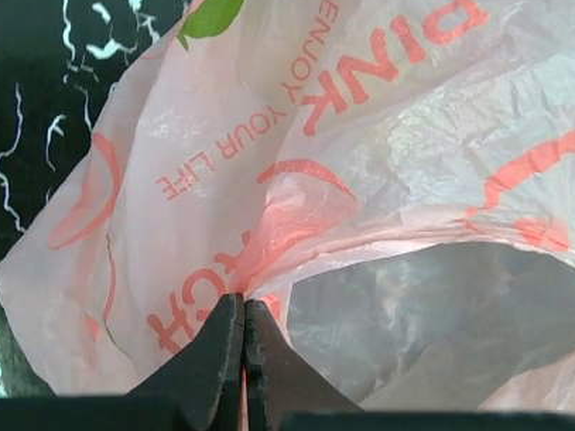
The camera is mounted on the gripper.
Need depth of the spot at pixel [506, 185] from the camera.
6.5 inches.

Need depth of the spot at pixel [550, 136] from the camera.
6.6 inches.

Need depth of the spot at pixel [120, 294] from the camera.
6.7 inches.

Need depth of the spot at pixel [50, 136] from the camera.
10.3 inches.

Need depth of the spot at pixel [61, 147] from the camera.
10.3 inches.

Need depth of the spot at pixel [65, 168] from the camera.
10.3 inches.

